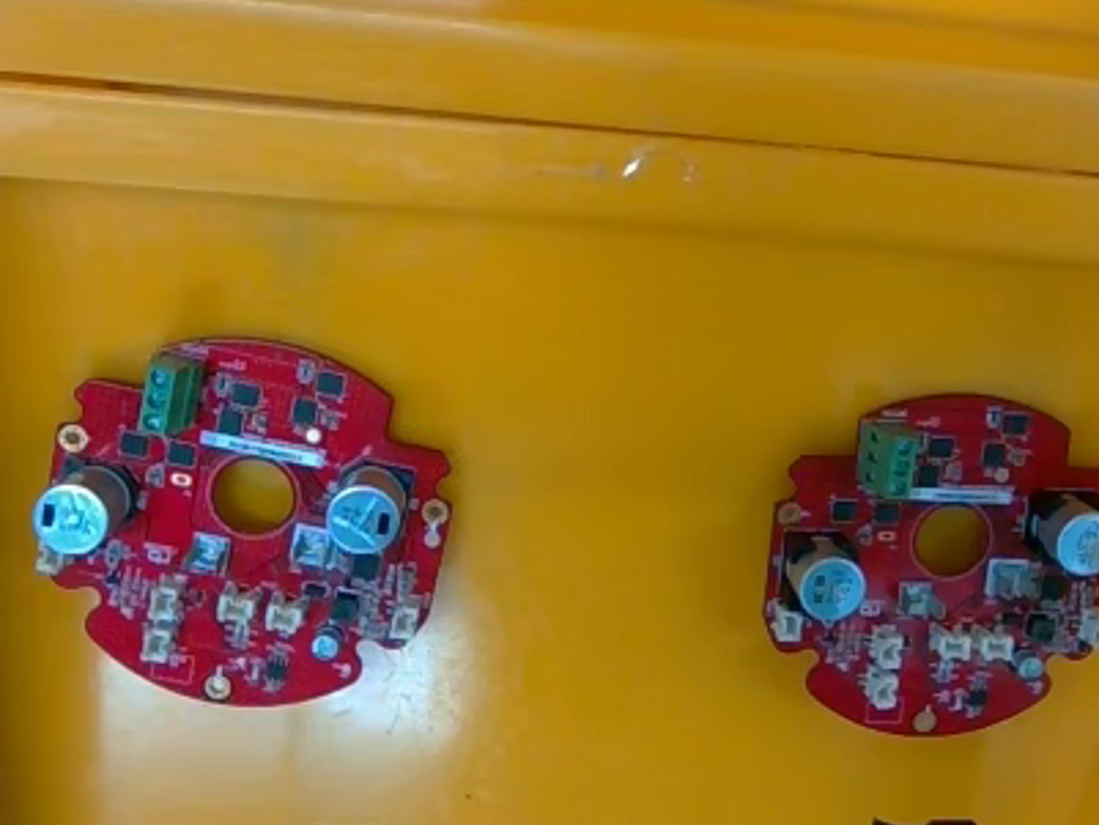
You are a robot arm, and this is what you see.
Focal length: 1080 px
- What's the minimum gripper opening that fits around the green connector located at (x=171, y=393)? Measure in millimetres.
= 12
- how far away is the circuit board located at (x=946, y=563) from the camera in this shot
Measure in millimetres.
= 274
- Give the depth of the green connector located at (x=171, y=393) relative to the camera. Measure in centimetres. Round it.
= 23
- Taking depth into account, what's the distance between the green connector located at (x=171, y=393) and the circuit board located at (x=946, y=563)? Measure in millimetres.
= 190
